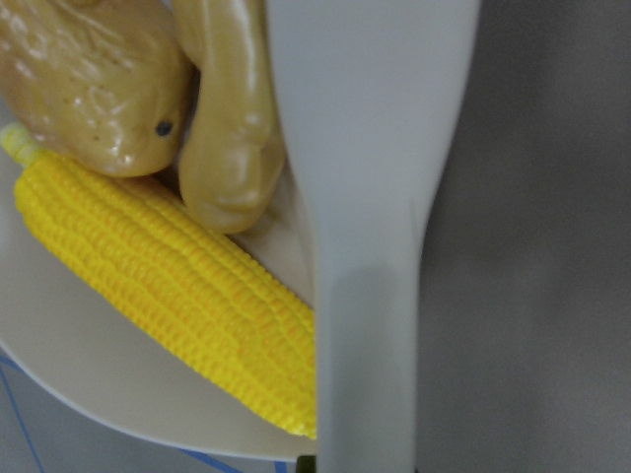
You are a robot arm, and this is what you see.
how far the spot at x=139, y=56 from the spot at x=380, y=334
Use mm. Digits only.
115
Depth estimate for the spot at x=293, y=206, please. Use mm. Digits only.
176
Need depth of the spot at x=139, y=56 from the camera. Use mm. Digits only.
145
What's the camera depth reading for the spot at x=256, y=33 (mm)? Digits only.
118
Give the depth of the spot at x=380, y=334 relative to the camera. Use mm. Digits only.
102
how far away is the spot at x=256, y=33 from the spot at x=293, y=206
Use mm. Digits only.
71
